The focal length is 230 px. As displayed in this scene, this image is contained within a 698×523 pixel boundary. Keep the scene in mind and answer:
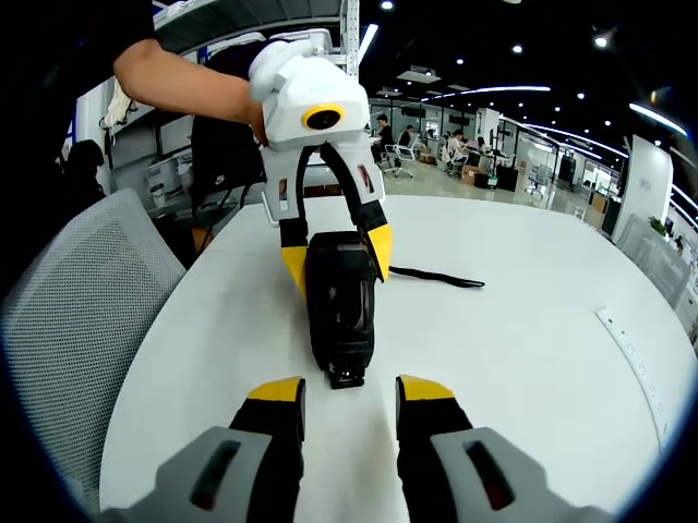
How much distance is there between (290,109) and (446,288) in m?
0.226

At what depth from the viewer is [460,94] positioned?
168.69 inches

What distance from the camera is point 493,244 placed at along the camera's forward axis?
332mm

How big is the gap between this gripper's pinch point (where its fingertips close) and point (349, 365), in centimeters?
2.2

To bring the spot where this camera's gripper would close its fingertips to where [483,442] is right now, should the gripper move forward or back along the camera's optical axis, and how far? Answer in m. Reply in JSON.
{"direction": "back", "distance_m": 0.081}

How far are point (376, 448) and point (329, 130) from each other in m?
0.214

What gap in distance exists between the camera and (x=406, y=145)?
4336 mm

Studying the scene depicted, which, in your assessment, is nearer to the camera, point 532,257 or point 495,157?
point 532,257

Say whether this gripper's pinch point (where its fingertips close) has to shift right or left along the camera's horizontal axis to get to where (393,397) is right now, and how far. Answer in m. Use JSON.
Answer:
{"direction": "right", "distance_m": 0.024}

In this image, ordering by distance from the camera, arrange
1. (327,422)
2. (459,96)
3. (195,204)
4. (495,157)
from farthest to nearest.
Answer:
(459,96) → (495,157) → (195,204) → (327,422)

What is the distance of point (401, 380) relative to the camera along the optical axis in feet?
0.335

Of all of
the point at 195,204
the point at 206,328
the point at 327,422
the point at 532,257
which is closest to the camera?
the point at 327,422

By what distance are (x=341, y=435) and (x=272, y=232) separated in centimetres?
31.8

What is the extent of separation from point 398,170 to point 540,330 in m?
4.473

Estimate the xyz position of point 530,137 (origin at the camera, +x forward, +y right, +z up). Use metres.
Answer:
(3.799, 4.468, 3.305)

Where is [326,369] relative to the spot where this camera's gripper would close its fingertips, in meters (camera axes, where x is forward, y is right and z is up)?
(0.033, -0.024, -0.013)

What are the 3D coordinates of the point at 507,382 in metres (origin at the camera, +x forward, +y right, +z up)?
(0.140, 0.126, -0.093)

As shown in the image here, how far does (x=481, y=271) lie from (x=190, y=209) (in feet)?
4.377

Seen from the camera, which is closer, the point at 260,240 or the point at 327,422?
the point at 327,422

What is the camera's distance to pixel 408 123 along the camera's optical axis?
4.971 m

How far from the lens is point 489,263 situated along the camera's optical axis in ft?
0.936

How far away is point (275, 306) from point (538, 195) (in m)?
5.721

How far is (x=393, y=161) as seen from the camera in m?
4.340

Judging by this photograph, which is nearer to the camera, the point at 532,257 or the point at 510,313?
the point at 510,313

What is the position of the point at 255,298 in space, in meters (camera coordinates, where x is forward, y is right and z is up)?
(0.230, -0.104, -0.031)

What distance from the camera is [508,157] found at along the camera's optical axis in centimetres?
393.8

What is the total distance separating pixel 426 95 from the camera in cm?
458.9
